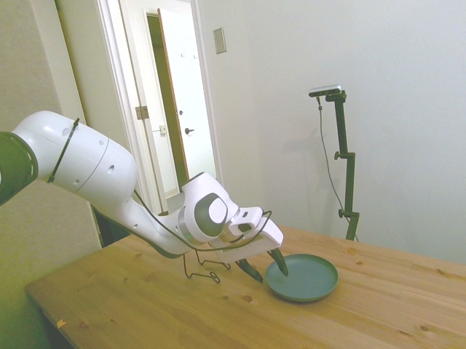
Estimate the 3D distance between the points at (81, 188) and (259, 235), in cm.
40.7
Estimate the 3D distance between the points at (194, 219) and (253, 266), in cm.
28.9
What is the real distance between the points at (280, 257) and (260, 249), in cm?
6.1
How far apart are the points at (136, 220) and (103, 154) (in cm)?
18.4
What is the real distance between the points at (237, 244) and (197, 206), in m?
0.198
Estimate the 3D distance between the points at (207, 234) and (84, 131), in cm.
29.7
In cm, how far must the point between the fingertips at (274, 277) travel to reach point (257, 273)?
4.9
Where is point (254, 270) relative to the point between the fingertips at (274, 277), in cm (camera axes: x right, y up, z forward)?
-5.4, 1.3, 1.3
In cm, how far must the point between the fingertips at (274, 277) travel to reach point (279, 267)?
5.9
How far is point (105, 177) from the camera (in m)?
0.457
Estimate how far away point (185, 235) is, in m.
0.603
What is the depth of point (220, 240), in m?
0.751
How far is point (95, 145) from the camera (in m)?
0.448
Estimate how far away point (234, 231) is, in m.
0.683
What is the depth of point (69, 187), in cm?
45.0
